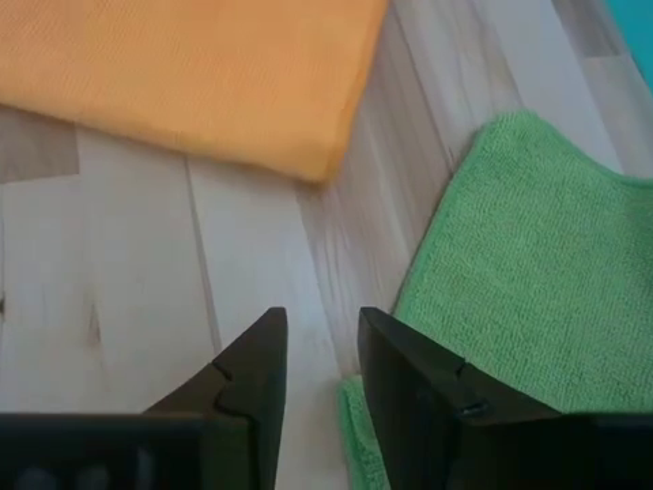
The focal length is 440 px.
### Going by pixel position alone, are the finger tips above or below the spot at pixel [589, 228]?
Below.

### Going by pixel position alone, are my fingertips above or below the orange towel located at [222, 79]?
Below.

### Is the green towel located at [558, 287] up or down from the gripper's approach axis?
Down.

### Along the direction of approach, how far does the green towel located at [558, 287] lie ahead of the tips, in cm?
Approximately 7.8 cm.

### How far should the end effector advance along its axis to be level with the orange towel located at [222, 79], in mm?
Approximately 112 mm.

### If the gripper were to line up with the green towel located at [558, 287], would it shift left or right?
Right.

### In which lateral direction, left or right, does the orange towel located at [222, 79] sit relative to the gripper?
Left.

